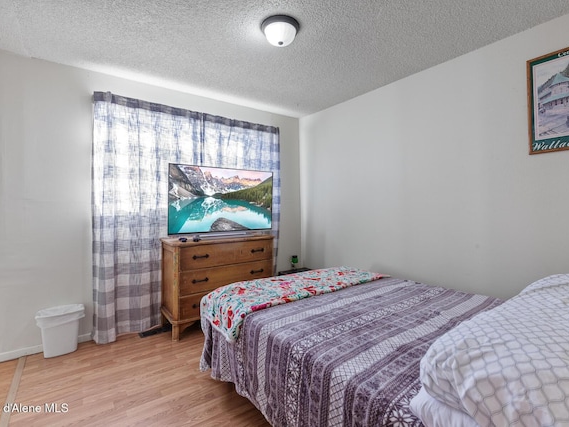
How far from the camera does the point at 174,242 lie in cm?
263

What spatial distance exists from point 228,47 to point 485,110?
2.07 meters

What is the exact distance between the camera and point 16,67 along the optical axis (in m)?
2.31

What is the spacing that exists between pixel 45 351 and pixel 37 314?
12.4 inches

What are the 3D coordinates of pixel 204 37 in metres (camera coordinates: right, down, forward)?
(-0.59, -1.29, 2.07)

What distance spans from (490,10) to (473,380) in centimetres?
220

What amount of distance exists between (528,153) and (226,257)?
2634 mm

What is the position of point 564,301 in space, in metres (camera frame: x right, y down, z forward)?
(1.03, 0.32, 1.03)

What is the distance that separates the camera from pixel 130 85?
109 inches

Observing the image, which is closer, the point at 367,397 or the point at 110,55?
the point at 367,397

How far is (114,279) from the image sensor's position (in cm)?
262

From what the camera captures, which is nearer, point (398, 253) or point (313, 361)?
point (313, 361)

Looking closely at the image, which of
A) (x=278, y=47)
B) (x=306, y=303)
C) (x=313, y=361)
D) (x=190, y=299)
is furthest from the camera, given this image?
(x=190, y=299)

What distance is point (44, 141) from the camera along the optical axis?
7.90 feet

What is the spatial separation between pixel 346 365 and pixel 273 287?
3.10ft

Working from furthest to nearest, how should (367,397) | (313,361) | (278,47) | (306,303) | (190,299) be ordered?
1. (190,299)
2. (278,47)
3. (306,303)
4. (313,361)
5. (367,397)

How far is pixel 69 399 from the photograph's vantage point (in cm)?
179

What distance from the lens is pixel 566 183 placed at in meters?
1.85

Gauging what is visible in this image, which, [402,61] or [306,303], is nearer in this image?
[306,303]

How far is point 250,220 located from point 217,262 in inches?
26.6

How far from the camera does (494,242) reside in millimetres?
2168

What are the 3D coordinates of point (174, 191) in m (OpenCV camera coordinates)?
(-1.08, -0.22, 2.79)

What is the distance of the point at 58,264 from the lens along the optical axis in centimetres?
248
